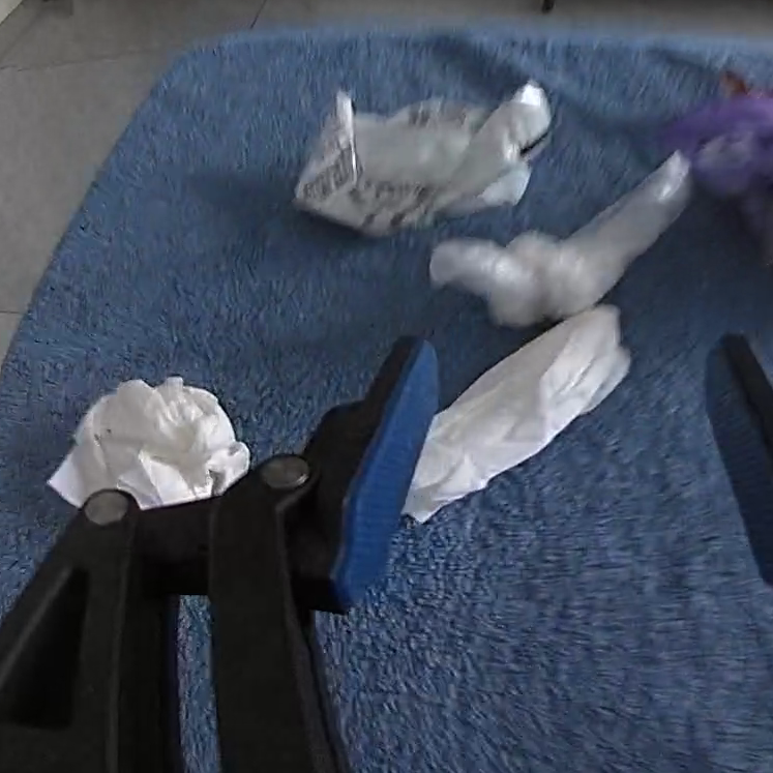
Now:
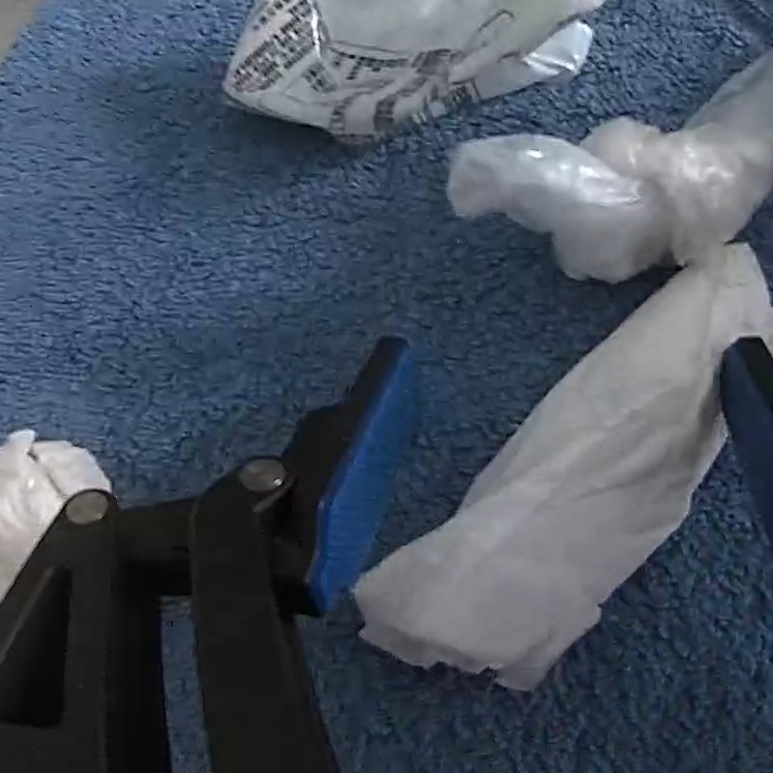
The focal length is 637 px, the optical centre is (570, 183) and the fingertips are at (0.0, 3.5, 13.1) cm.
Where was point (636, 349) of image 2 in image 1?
[520, 368]
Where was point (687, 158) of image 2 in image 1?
[562, 258]
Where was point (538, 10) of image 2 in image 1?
[487, 166]
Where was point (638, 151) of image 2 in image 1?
[534, 253]
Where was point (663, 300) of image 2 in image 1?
[541, 331]
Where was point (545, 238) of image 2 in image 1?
[482, 299]
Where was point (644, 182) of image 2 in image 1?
[534, 271]
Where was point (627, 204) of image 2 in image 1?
[523, 283]
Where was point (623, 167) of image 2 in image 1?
[524, 261]
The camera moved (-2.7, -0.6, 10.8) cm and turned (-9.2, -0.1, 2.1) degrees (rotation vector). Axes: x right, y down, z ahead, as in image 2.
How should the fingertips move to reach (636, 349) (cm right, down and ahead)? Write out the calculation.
Match in image 1: (520, 368)
Lens distortion: small
Corrected for the turn = (520, 368) rotated by (9.2, 0.1, -2.1) degrees = (527, 263)
Shift in x = 527 − 636 = -109 px
Pixels from centre = 527 − 570 = -43 px
Depth = (focal length × move right − pixels from centre × move ahead) ÷ shift = (637 × (-2.7) − (-43) × 10.8) ÷ (-109) = (-1719.9 − (-464.4)) ÷ (-109) = -1255.5 ÷ (-109) = 11.5 cm
Right of the camera = (x − centre x) × depth ÷ focal length = (636 − 570) × 11.5 ÷ 637 = 1.2 cm
Down from the camera = (y − centre y) × depth ÷ focal length = (349 − 183) × 11.5 ÷ 637 = 3.0 cm
From the fingertips = (right, down, depth) − fingertips = (1.2, 3.0, 11.5) − (0.0, 3.5, 13.1) = (1.2, -0.5, -1.6) cm
Between the fingers? yes
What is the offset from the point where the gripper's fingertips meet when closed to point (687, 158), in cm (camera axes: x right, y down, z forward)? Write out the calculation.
Match in image 1: (562, 258)
Lens distortion: small
Corrected for the turn = (562, 258) rotated by (9.2, 0.1, -2.1) degrees = (564, 156)
Shift in x = 564 − 687 = -123 px
Pixels from centre = 564 − 570 = -6 px
Depth = (focal length × move right − pixels from centre × move ahead) ÷ shift = (637 × (-2.7) − (-6) × 10.8) ÷ (-123) = (-1719.9 − (-64.8)) ÷ (-123) = -1655.1 ÷ (-123) = 13.5 cm
Right of the camera = (x − centre x) × depth ÷ focal length = (687 − 570) × 13.5 ÷ 637 = 2.5 cm
Down from the camera = (y − centre y) × depth ÷ focal length = (158 − 183) × 13.5 ÷ 637 = -0.5 cm
From the fingertips = (right, down, depth) − fingertips = (2.5, -0.5, 13.5) − (0.0, 3.5, 13.1) = (2.5, -4.0, 0.4) cm
Between the fingers? no
